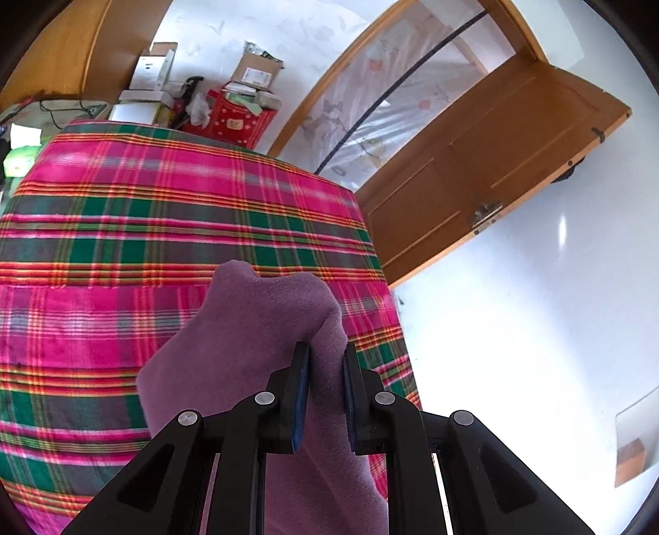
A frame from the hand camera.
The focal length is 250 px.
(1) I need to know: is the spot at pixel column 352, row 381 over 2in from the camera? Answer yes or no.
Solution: yes
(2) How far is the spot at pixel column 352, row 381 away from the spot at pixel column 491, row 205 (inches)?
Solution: 43.8
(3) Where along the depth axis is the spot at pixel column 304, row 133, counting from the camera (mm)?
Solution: 1519
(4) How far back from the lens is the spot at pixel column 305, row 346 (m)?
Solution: 0.118
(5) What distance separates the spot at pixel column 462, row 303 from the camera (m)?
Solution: 1.243
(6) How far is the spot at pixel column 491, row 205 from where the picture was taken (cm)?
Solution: 88.1
